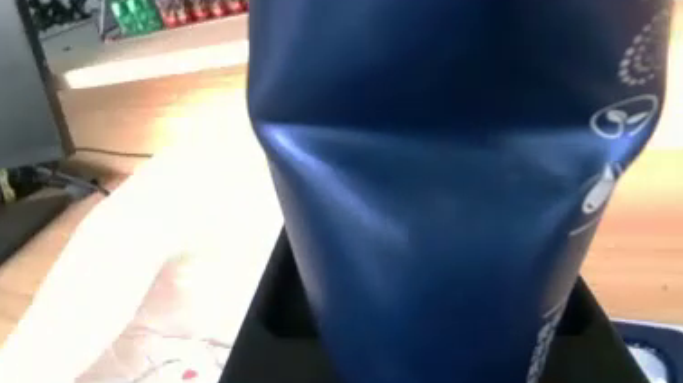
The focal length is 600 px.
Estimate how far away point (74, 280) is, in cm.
42.0
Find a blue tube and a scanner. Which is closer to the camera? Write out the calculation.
Blue tube: pixel (458, 129), depth ≈ 5.0 cm
Scanner: pixel (676, 365), depth ≈ 23.9 cm
Depths: 5.0 < 23.9
Closer to the camera: blue tube
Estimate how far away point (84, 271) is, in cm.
42.7
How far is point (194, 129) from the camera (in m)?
0.732
